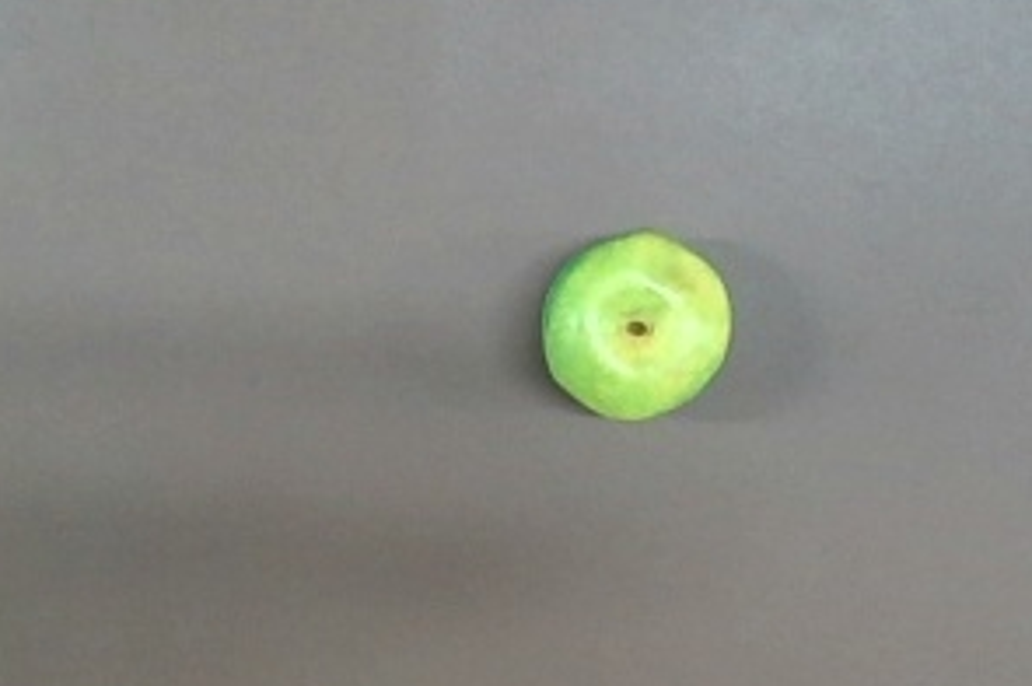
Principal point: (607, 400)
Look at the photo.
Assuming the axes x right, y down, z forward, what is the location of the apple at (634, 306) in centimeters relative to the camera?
(1.2, -3.8, 55.1)

